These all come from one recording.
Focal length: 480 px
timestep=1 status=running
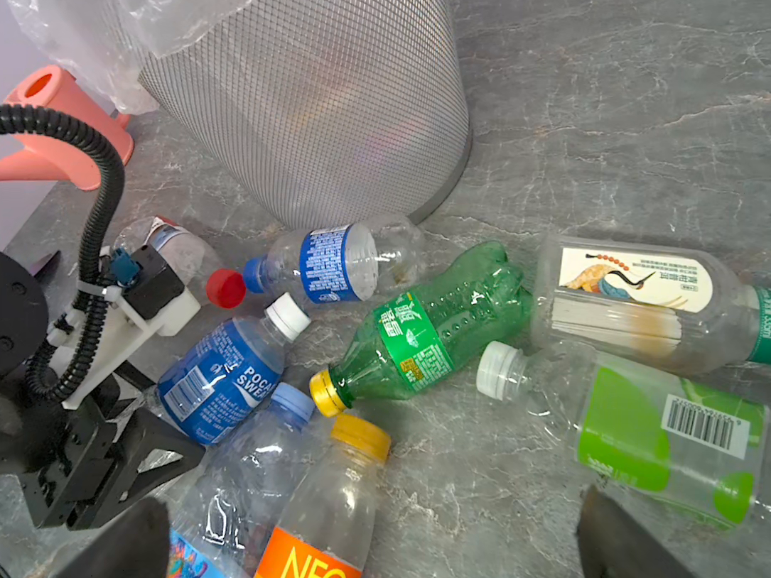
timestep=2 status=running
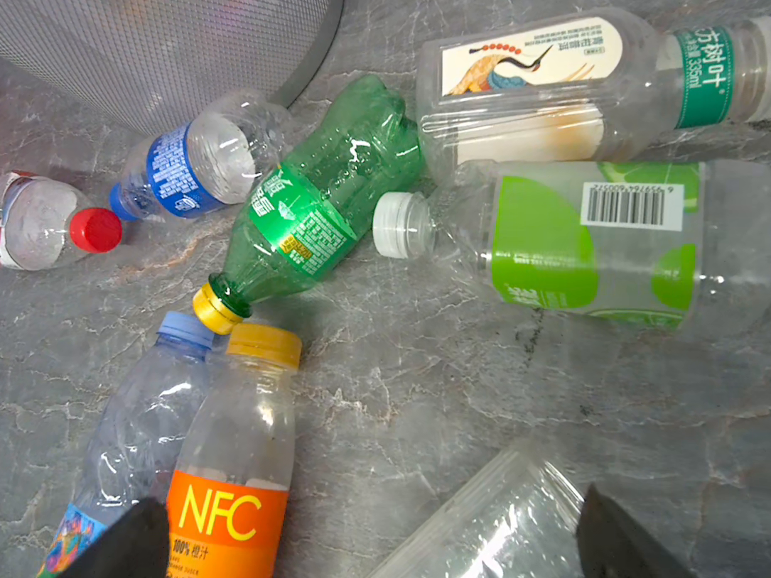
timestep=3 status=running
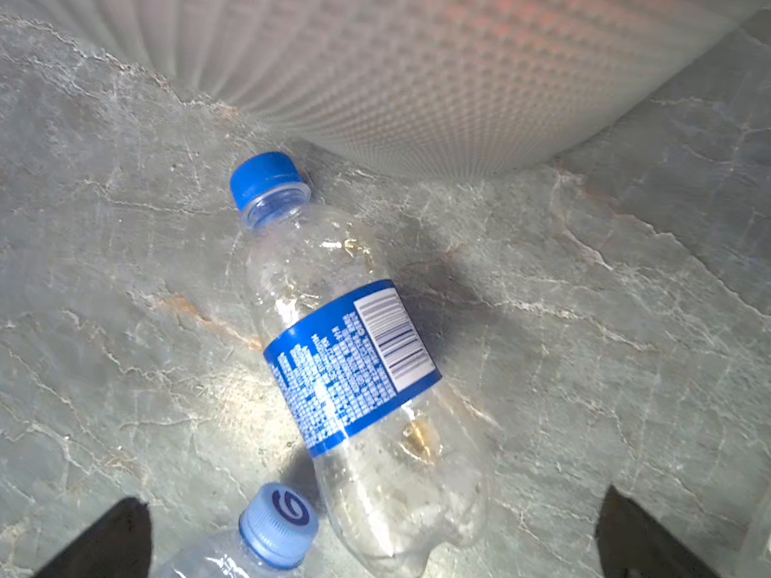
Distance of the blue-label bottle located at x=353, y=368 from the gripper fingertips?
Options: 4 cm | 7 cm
7 cm

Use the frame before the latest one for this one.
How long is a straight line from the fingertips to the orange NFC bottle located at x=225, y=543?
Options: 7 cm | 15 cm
15 cm

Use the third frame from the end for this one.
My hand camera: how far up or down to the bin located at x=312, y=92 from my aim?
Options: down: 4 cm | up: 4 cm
up: 4 cm

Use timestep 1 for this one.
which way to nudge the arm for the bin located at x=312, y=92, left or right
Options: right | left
left

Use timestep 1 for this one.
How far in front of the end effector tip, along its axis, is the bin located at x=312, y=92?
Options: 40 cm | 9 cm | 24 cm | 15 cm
24 cm

